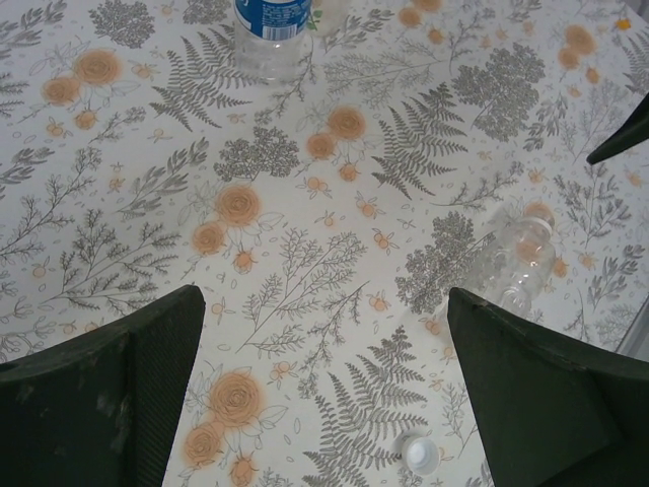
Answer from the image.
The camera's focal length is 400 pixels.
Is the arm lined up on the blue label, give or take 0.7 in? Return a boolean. False
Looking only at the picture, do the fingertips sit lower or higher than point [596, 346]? Higher
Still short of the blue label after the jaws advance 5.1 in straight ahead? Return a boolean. True
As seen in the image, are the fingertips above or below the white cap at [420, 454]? Above
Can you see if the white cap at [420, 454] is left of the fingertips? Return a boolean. False
